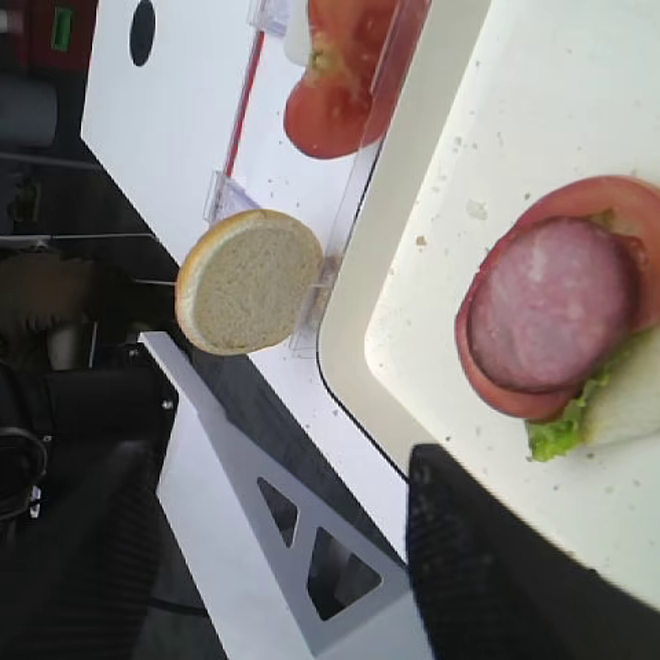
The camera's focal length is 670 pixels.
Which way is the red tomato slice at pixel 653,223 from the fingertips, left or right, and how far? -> 11.1 centimeters right
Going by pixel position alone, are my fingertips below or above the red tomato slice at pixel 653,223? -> Below
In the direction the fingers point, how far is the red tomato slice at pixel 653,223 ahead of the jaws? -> 9.7 centimeters
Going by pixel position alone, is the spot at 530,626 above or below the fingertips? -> Below
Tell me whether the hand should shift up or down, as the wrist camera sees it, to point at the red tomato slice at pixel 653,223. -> Up
